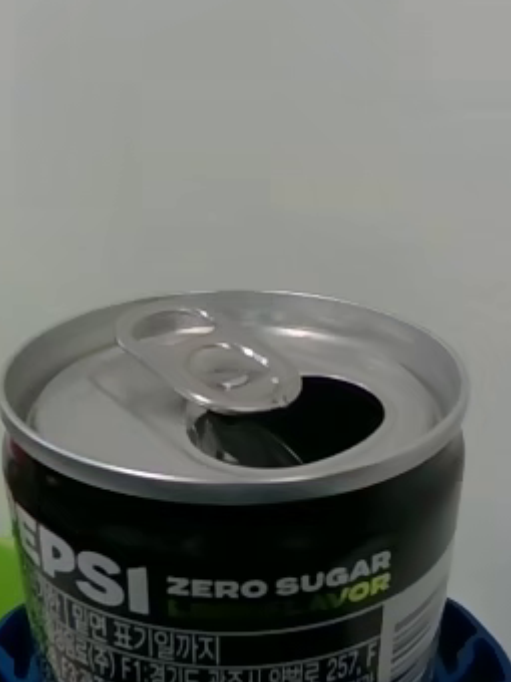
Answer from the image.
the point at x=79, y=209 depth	27 cm.
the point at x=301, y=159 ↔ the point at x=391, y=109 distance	3 cm.
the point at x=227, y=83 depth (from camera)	23 cm.
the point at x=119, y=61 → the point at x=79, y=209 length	5 cm.
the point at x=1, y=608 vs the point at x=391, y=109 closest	The point at x=391, y=109.
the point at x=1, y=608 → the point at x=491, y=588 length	20 cm.
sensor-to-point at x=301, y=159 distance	22 cm.
